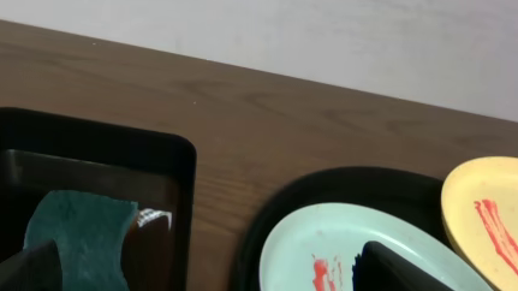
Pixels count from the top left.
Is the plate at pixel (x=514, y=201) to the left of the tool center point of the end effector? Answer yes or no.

No.

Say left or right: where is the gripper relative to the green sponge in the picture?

Right.

